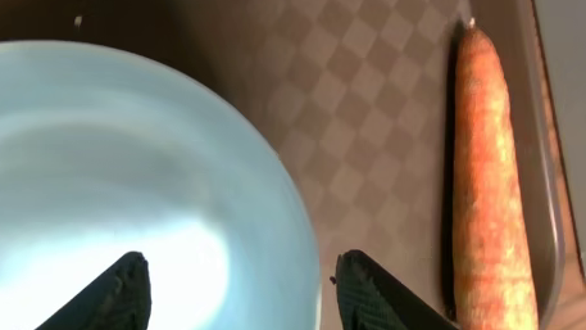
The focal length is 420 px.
The side of the image the white-blue bowl at (33, 157) must move toward to reach the orange carrot at (495, 297) is the right.
Toward the white-blue bowl at (33, 157), the orange carrot at (495, 297) must move in the image in this vertical direction: up.
